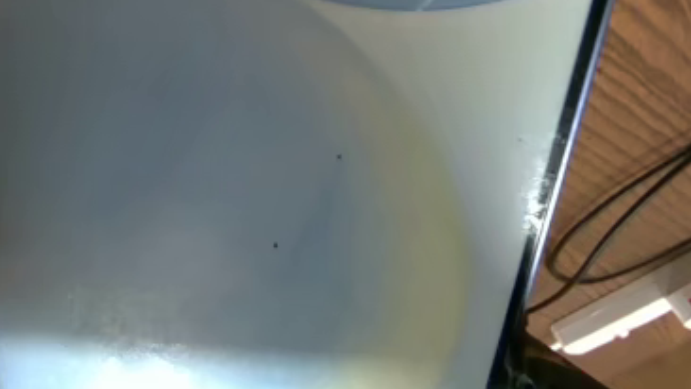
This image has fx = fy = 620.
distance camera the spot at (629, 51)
12 inches
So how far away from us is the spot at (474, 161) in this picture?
3 inches
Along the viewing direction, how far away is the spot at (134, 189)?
3 inches
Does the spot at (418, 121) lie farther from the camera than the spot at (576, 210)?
No
